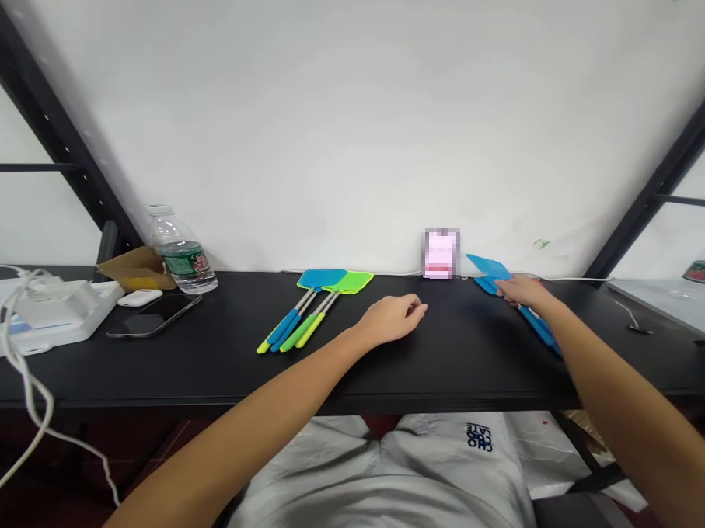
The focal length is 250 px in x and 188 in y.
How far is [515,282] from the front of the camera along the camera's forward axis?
41.3cm

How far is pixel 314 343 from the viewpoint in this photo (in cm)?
40.5

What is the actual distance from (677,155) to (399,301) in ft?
2.200

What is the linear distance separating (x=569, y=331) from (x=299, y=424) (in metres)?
0.361

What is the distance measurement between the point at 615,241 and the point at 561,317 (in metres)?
0.446

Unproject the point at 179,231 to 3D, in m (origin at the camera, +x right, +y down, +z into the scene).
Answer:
(-0.306, -0.078, 0.518)

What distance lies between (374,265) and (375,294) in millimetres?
104

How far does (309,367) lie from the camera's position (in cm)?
28.7

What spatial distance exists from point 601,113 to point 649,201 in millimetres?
273

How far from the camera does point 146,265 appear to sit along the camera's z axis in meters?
0.605

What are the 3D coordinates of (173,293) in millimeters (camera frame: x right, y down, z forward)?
(-364, 81, 589)

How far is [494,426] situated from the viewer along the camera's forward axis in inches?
14.74

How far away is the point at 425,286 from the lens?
0.584m

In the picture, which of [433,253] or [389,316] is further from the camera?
[433,253]

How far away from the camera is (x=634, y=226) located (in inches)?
18.71

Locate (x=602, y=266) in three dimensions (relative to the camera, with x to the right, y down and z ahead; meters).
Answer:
(0.663, 0.006, 0.552)

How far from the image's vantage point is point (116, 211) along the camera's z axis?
0.615 metres

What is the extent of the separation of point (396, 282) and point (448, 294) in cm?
13.1

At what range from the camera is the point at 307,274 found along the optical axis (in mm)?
626

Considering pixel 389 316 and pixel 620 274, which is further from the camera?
pixel 620 274
